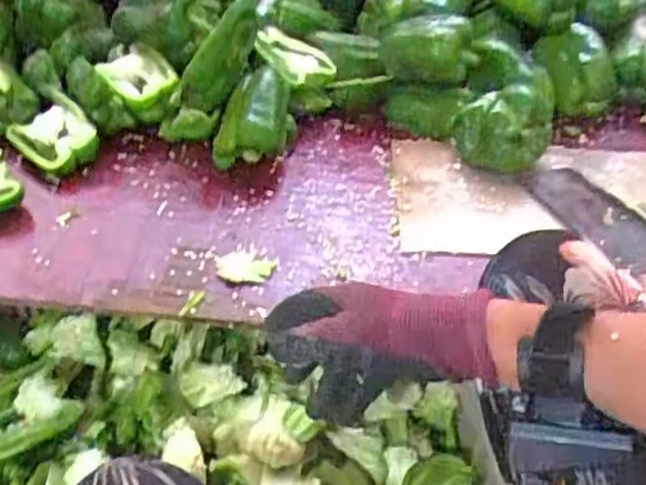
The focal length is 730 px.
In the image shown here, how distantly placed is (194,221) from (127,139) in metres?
0.162

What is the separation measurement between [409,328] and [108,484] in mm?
187

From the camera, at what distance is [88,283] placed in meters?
0.602

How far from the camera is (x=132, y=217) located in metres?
0.680

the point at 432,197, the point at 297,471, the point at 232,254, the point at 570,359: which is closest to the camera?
the point at 570,359

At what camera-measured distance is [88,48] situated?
31.96 inches

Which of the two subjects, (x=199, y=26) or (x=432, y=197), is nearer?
(x=432, y=197)

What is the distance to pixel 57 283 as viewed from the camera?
60.6 cm

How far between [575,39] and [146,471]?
2.319 feet

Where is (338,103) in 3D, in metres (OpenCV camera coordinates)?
(0.018, -0.158, 0.830)

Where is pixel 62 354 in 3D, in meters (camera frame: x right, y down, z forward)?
(-0.249, 0.107, 0.689)

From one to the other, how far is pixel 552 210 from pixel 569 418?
1.154ft

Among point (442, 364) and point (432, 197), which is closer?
point (442, 364)

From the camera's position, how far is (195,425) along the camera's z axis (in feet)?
1.947

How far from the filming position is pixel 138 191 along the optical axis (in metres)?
0.702

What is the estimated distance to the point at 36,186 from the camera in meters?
0.704

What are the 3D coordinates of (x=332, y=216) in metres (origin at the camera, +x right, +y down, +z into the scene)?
(0.008, -0.025, 0.684)

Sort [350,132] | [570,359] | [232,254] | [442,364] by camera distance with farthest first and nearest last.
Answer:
1. [350,132]
2. [232,254]
3. [442,364]
4. [570,359]

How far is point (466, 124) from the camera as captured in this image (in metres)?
0.742

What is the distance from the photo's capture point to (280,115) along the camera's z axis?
2.405 feet

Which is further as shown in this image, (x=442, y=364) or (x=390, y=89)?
(x=390, y=89)

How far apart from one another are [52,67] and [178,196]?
0.222 metres

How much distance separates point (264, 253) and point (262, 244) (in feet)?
0.044
